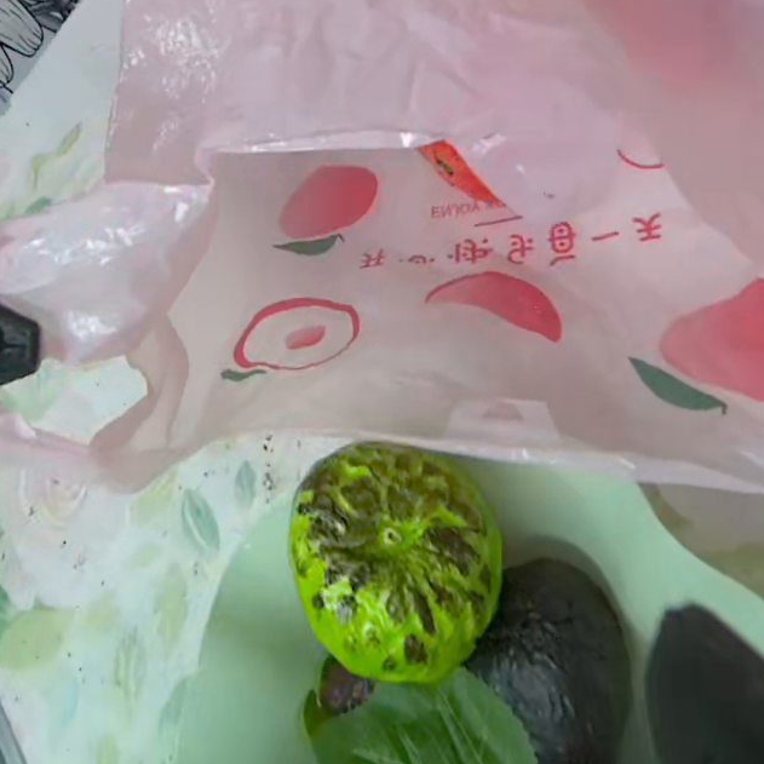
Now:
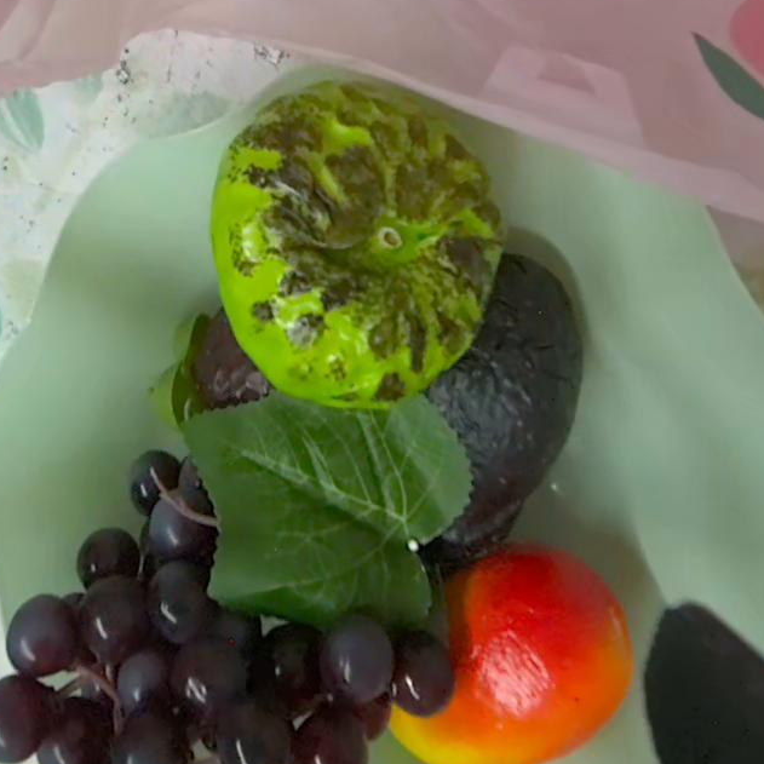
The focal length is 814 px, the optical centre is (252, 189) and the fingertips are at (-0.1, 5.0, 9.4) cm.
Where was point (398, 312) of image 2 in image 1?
[402, 586]
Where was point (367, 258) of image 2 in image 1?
[376, 550]
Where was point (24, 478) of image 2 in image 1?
out of view
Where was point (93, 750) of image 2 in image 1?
out of view
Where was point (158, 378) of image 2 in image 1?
[298, 709]
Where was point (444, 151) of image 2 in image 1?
[421, 472]
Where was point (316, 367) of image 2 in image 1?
[358, 638]
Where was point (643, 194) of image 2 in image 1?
[600, 486]
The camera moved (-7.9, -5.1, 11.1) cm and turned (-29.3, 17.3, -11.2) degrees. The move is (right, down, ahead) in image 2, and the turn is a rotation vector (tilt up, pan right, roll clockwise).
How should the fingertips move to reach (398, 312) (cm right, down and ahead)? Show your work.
Match in image 1: (402, 586)
Lens distortion: small
Without the rotation = (402, 586) rotated by (29.3, -17.3, 11.2) degrees = (115, 137)
Shift in x = 115 - 398 = -283 px
Pixels from centre = 115 - 252 = -137 px
Depth = (focal length * move right - pixels from centre * move ahead) / shift = (814 * (-7.9) - (-137) * 11.1) / (-283) = (-6430.6 - (-1520.7)) / (-283) = -4909.9 / (-283) = 17.3 cm
Right of the camera = (x - centre x) * depth / focal length = (398 - 252) * 17.3 / 814 = 3.1 cm
Down from the camera = (y - centre y) * depth / focal length = (312 - 189) * 17.3 / 814 = 2.6 cm
From the fingertips = (right, down, depth) - fingertips = (3.1, 2.6, 17.3) - (-0.1, 5.0, 9.4) = (3.2, -2.4, 7.9) cm
Would closing now pinch that exact spot? no
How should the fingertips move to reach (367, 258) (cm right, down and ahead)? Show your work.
Match in image 1: (376, 550)
Lens distortion: small
Without the rotation = (376, 550) rotated by (29.3, -17.3, 11.2) degrees = (97, 105)
Shift in x = 97 - 367 = -270 px
Pixels from centre = 97 - 252 = -155 px
Depth = (focal length * move right - pixels from centre * move ahead) / shift = (814 * (-7.9) - (-155) * 11.1) / (-270) = (-6430.6 - (-1720.5)) / (-270) = -4710.1 / (-270) = 17.4 cm
Right of the camera = (x - centre x) * depth / focal length = (367 - 252) * 17.4 / 814 = 2.5 cm
Down from the camera = (y - centre y) * depth / focal length = (258 - 189) * 17.4 / 814 = 1.5 cm
From the fingertips = (right, down, depth) - fingertips = (2.5, 1.5, 17.4) - (-0.1, 5.0, 9.4) = (2.6, -3.5, 8.0) cm
Would closing now pinch that exact spot? no
